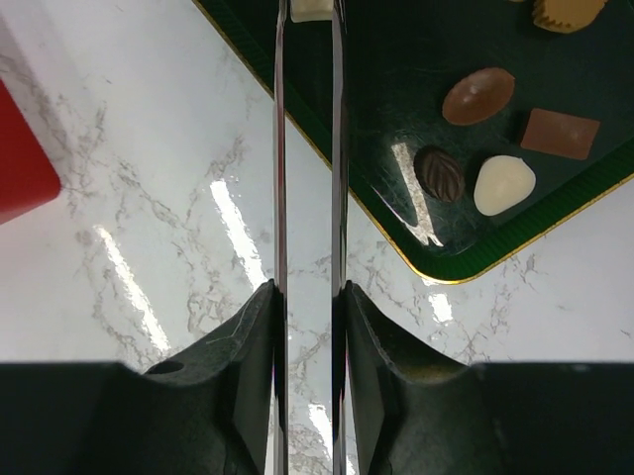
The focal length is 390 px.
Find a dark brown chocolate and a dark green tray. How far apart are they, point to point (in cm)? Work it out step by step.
Dark brown chocolate: at (439, 172), depth ≈ 21.9 cm
Dark green tray: at (412, 48), depth ≈ 21.6 cm
Gap in the image plane ≈ 7.1 cm
Depth gap = 21.9 - 21.6 = 0.3 cm
Straight-line distance = √(gap in the image plane² + depth gap²) = √(7.1² + 0.3²) = 7.1 cm
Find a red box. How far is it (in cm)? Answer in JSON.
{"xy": [30, 180], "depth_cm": 24.2}
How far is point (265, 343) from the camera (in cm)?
10.6
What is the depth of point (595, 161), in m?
0.223
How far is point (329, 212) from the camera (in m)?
0.253
